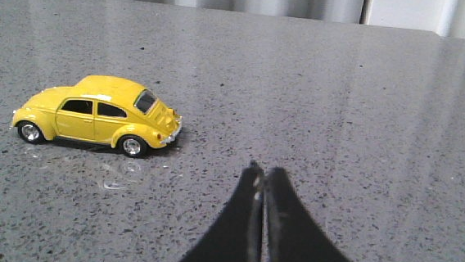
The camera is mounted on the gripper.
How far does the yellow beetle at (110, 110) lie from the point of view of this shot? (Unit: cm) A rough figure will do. I'd say 26 cm.
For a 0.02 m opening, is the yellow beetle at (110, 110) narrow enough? No.
